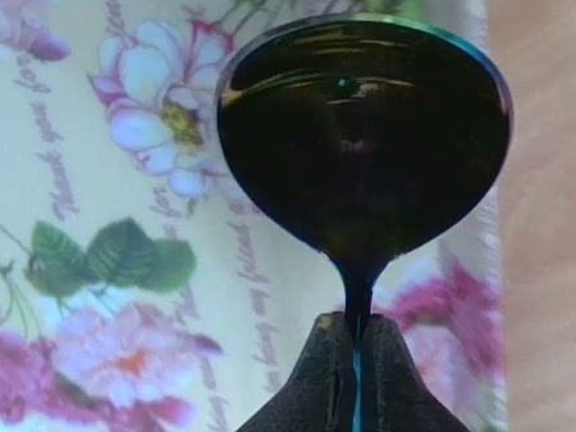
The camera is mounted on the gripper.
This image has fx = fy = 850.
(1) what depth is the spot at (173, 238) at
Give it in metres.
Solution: 0.182 m
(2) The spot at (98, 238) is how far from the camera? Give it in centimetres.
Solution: 18.4 cm
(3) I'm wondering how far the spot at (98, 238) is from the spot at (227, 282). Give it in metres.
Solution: 0.029 m
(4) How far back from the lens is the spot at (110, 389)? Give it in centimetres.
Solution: 20.7 cm
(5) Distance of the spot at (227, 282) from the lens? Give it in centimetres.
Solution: 18.7 cm
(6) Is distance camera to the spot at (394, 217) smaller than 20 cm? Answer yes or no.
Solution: yes
